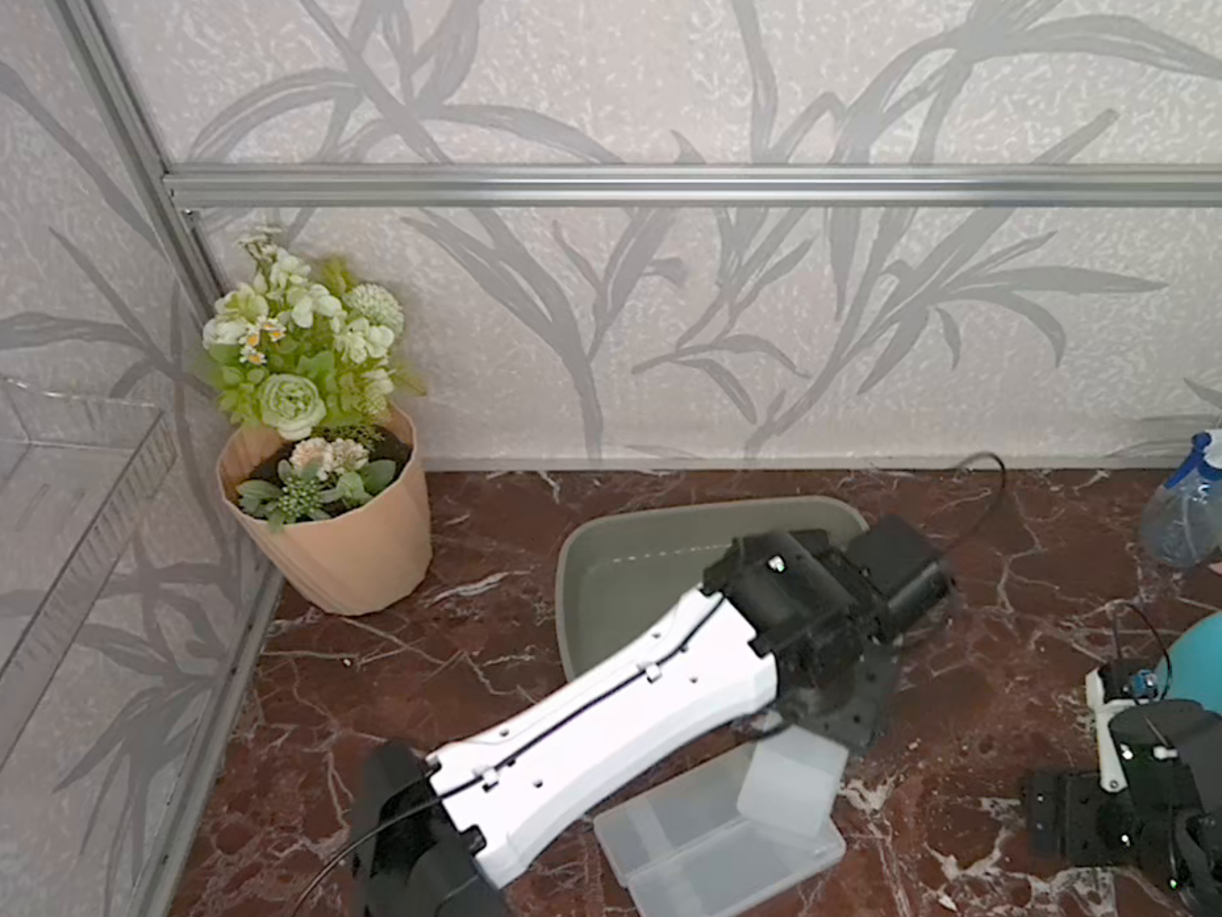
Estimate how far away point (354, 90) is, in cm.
90.8
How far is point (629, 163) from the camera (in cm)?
96.9
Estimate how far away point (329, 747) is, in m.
0.98
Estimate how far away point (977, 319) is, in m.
1.12
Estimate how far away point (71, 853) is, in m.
0.86
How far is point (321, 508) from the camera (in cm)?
95.7
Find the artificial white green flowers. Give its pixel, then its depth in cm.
(303, 361), 92.4 cm
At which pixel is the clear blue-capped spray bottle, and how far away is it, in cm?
(1183, 524), 116.4 cm
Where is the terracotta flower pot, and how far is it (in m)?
(355, 561), 0.979 m
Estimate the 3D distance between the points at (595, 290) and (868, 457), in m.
0.42
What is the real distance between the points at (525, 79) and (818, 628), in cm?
66.0
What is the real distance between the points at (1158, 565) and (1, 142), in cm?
120.2
